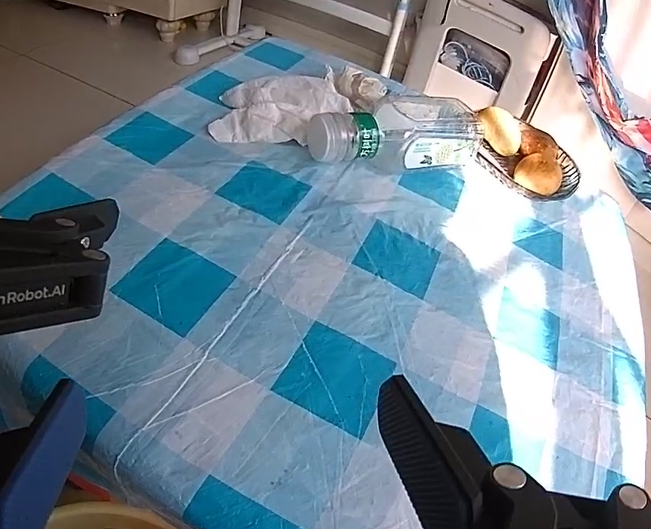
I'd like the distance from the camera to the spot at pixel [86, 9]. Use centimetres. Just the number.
157.7
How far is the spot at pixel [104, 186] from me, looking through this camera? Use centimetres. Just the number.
29.8
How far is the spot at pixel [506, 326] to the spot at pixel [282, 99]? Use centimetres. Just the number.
26.2
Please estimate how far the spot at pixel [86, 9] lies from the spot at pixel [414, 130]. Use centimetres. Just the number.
188.6
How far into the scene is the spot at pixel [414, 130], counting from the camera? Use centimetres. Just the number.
36.3
